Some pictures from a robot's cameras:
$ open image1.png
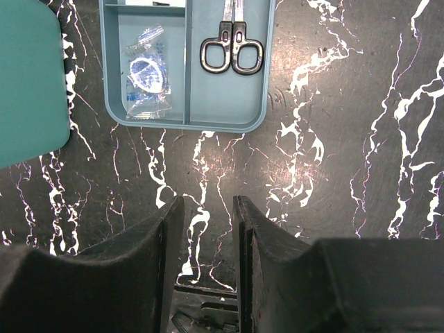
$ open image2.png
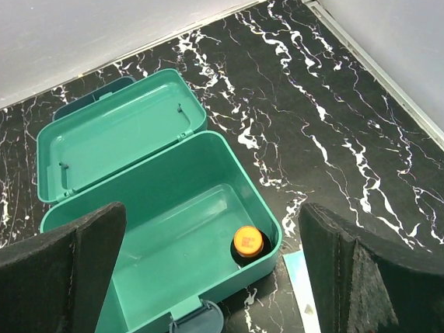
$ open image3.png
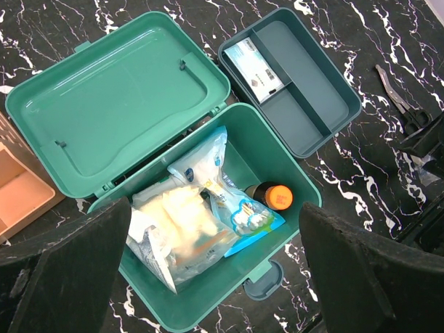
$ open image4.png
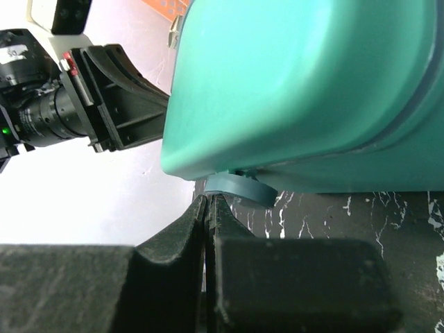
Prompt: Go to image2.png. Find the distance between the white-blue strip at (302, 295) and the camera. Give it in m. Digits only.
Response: 0.361

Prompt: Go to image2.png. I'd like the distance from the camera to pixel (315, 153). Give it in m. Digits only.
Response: 0.449

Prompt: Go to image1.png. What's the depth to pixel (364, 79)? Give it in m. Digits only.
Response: 0.265

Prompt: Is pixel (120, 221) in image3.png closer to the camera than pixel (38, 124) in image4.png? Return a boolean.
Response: true

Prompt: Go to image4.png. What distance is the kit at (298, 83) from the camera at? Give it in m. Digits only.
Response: 0.065

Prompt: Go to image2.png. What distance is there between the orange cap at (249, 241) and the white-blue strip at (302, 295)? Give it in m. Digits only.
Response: 0.122

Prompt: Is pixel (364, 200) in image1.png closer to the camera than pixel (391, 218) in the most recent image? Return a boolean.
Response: false

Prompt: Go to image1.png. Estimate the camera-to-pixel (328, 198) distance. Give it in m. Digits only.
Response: 0.302

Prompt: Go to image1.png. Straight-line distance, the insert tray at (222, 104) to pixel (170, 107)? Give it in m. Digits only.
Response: 0.053

